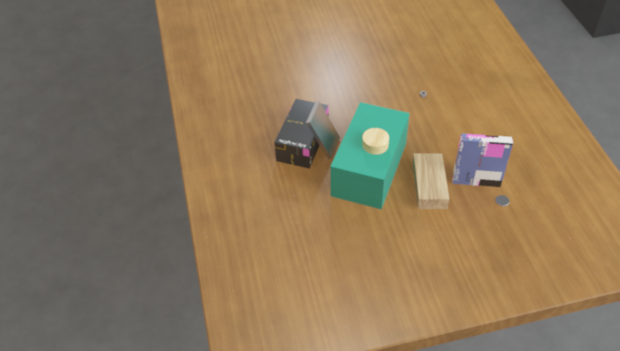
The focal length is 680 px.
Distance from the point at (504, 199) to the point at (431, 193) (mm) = 106
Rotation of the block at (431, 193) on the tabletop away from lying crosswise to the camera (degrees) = 89
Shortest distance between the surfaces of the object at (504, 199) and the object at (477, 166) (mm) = 15
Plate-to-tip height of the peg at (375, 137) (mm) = 15
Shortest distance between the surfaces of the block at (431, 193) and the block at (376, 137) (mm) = 19
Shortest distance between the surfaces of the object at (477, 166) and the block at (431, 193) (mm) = 13
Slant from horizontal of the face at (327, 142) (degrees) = 65
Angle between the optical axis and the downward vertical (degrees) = 41
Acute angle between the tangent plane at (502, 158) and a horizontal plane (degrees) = 90
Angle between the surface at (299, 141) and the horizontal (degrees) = 0
